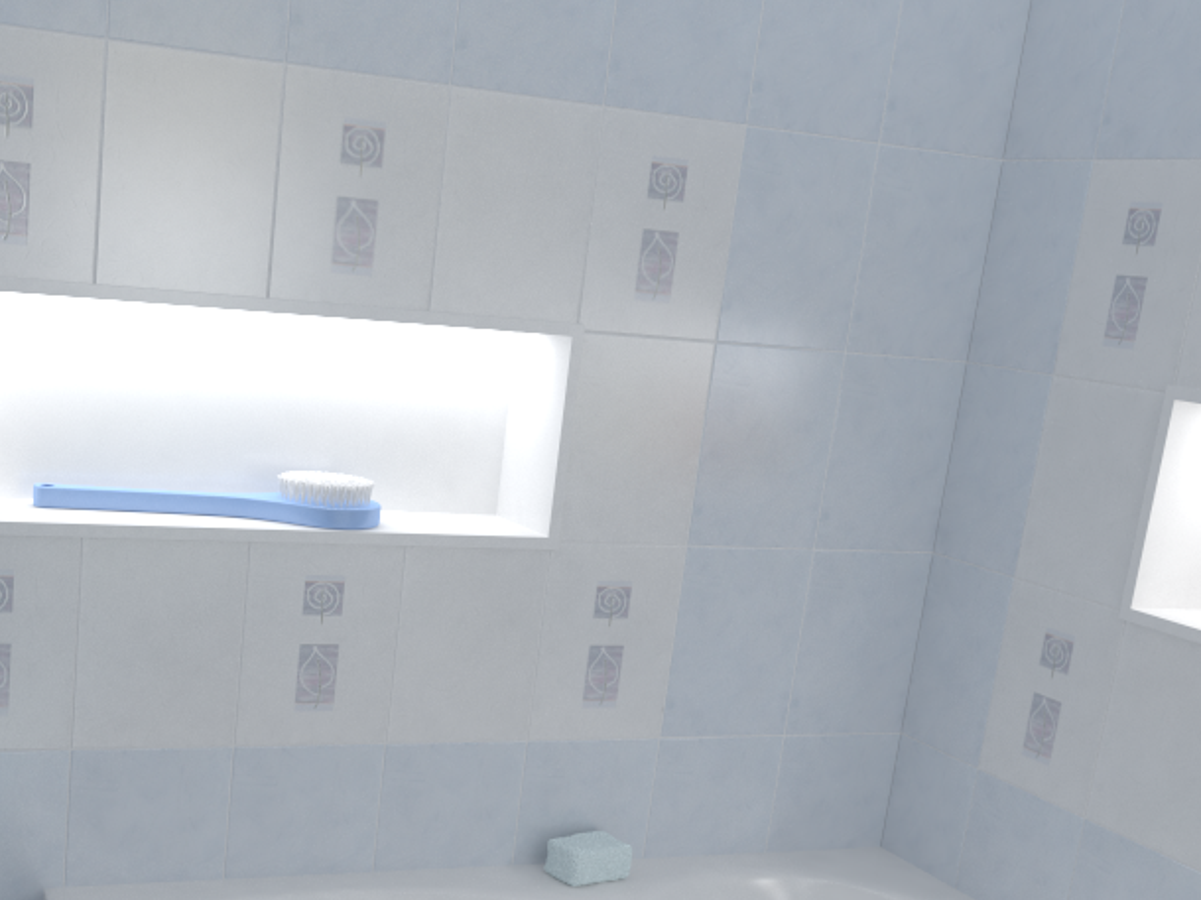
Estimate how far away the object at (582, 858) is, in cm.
291.9
